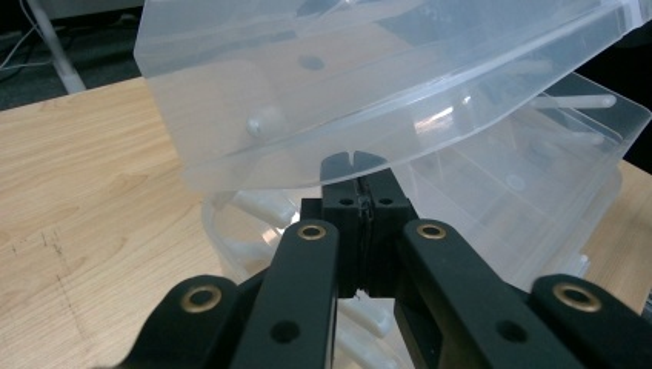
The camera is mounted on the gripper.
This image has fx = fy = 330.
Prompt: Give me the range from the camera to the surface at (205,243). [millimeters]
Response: 304 millimeters

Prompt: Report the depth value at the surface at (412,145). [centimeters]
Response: 10 centimeters

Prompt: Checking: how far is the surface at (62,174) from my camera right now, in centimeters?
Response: 33 centimeters

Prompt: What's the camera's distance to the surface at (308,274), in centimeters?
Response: 6 centimeters

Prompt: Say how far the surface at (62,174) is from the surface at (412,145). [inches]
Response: 15 inches

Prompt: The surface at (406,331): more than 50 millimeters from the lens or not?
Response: yes

